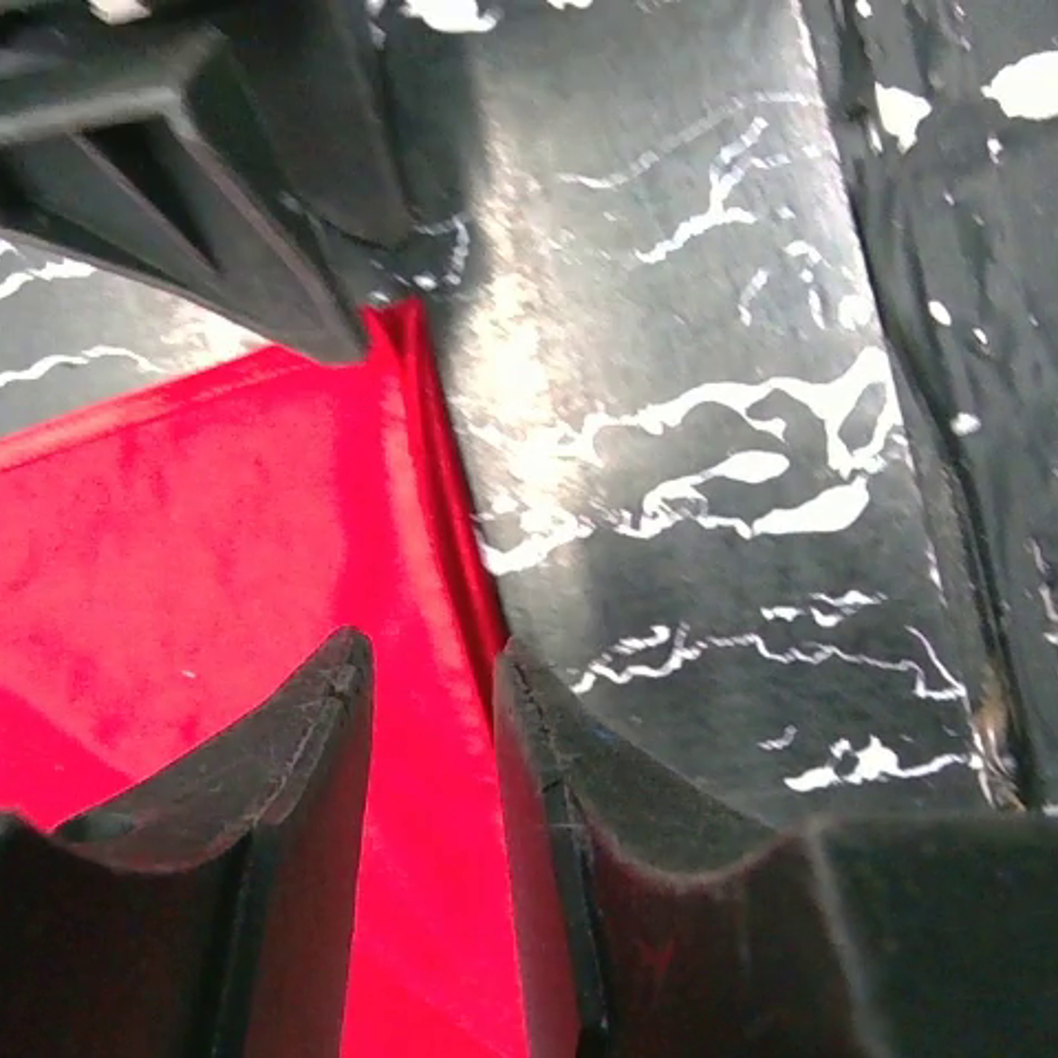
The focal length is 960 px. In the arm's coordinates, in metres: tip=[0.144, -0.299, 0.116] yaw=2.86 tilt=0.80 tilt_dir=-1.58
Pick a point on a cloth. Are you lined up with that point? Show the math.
Cloth: pixel (80, 585)
Going straight down, the gripper lands at: (541, 559)
Error right in the image ≈ -0.142 m
Error up in the image ≈ -0.014 m
Image right, in the arm's axes = (cos(yaw), sin(yaw)) = (cos(2.86), sin(2.86)) = (-0.961, 0.278)
Image up, in the arm's axes = (-sin(yaw), cos(yaw)) = (-0.278, -0.961)
Move = error right × image right + error up × image up = -0.142 × (-0.961, 0.278) + (-0.014) × (-0.278, -0.961) = (0.140, -0.026) m
New position = tip + move = (0.144, -0.299) + (0.140, -0.026) = (0.284, -0.325) m
Distance to move = √(0.140² + (-0.026)²) = 0.142 m
Lined up (within 0.02 m)? 0.142 ≥ 0.02, so no
